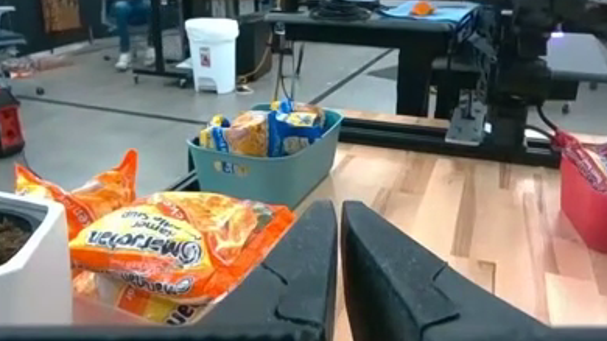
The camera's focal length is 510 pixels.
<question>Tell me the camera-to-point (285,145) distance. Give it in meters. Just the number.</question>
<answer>0.58</answer>
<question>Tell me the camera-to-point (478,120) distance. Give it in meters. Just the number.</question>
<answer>0.83</answer>
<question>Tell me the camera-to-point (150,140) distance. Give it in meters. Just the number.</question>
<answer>3.29</answer>
